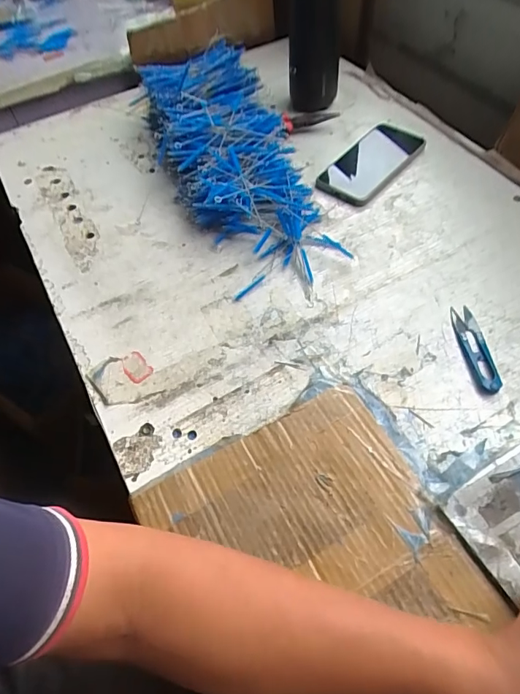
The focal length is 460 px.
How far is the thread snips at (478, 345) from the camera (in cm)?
45.0
